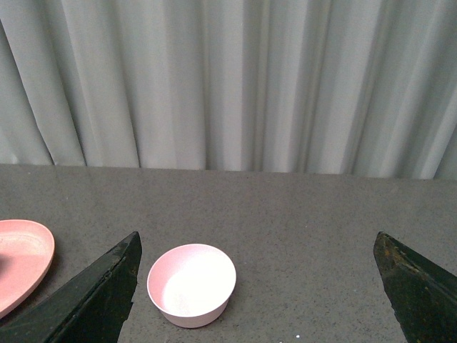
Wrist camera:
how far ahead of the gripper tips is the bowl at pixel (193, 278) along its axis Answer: 8.8 inches.
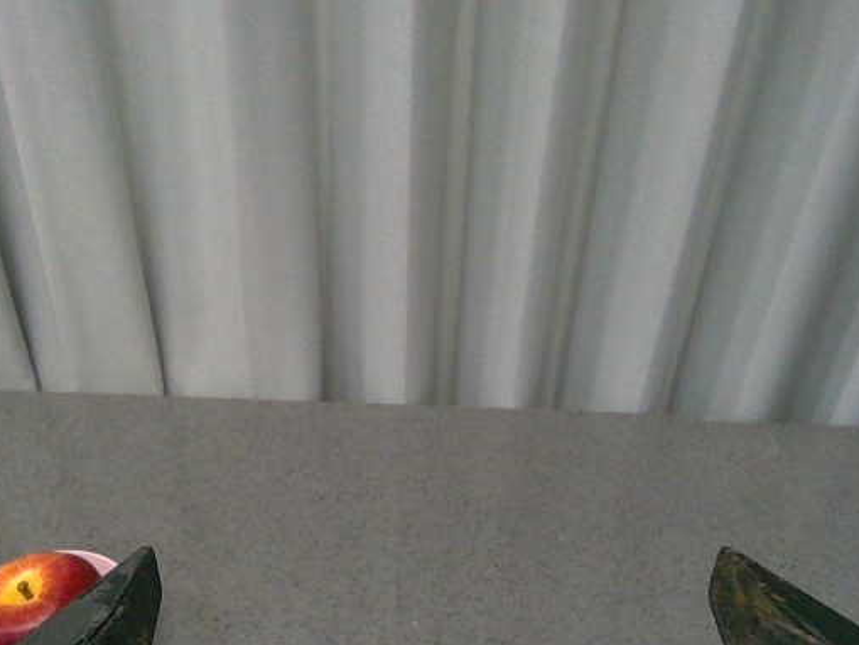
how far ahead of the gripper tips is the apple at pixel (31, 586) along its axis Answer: 8.3 inches.
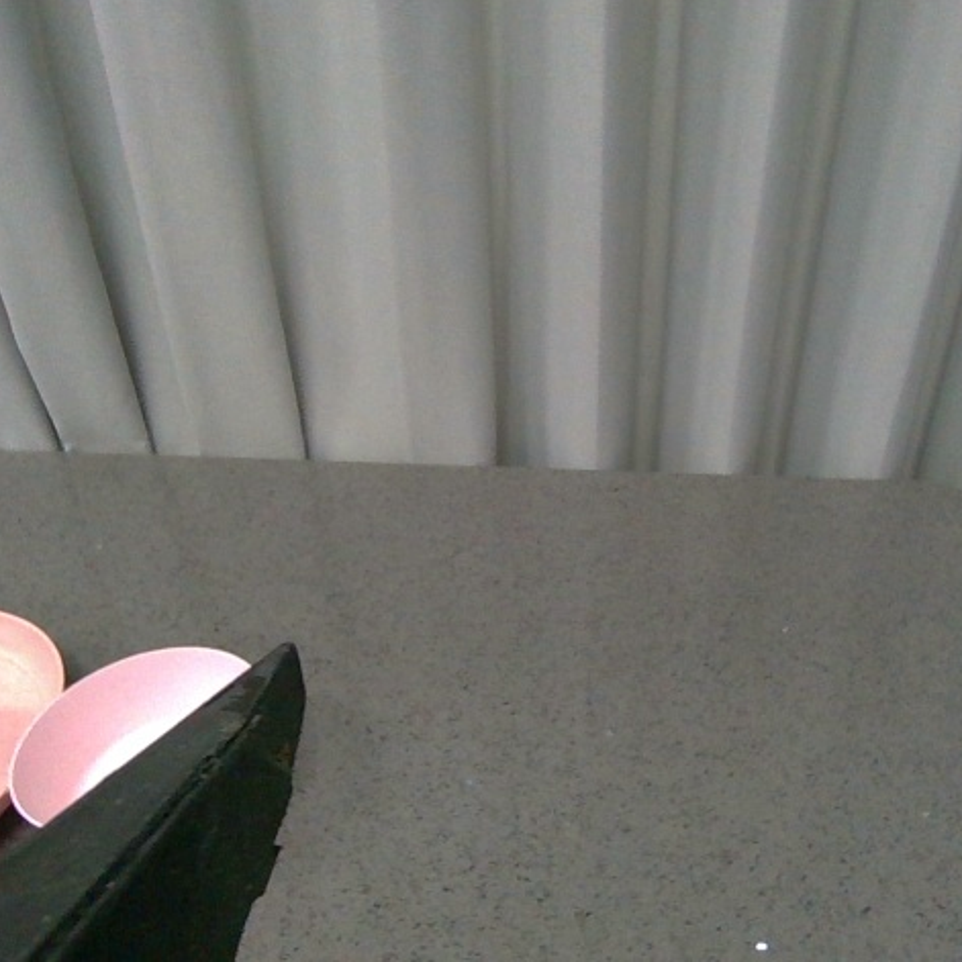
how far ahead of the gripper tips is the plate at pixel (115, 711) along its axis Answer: 9.7 inches.
